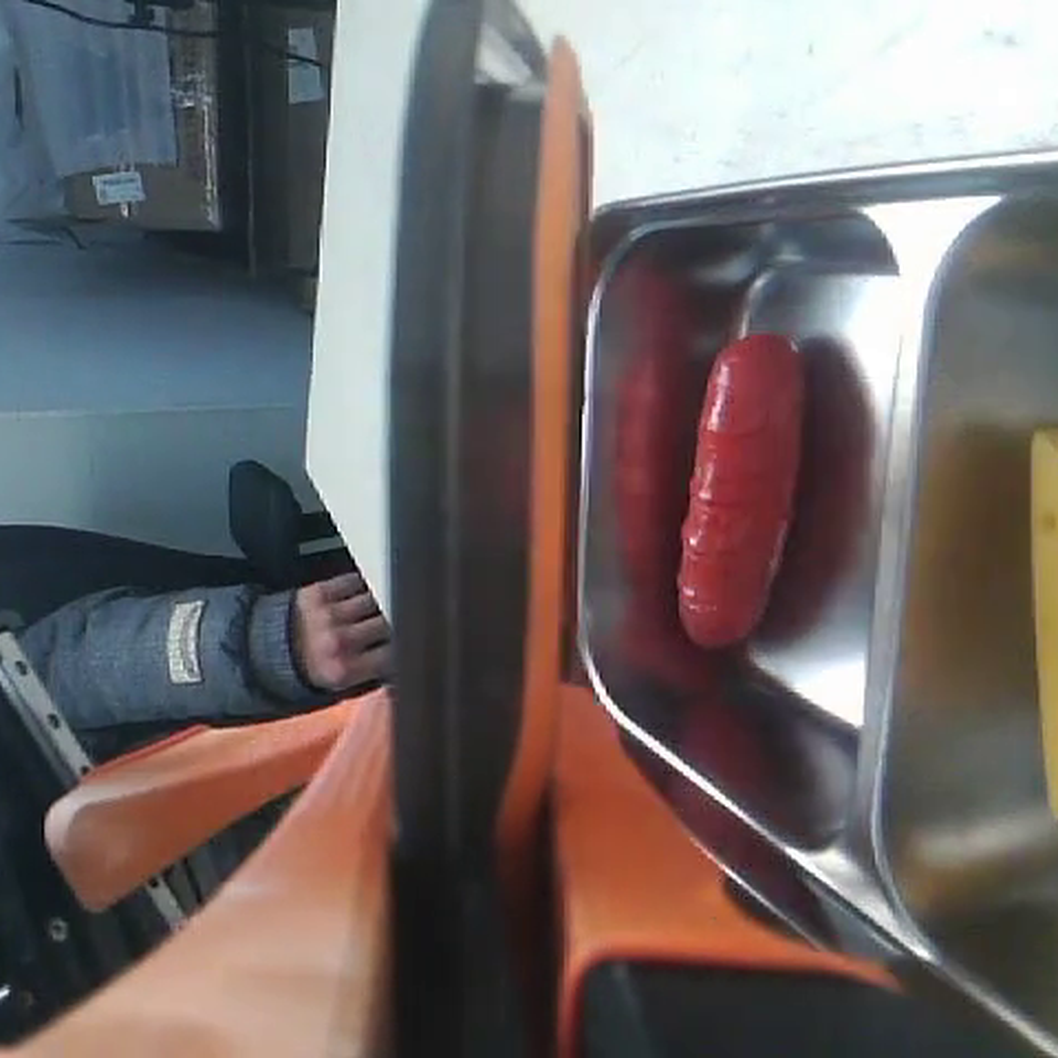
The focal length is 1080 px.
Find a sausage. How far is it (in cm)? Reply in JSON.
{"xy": [750, 417], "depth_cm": 29.4}
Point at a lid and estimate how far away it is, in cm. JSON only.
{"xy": [486, 347], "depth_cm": 7.7}
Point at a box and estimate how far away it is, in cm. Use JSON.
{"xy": [144, 197], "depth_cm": 182.4}
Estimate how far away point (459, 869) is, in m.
0.08
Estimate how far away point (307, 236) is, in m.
1.88
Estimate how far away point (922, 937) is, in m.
0.22
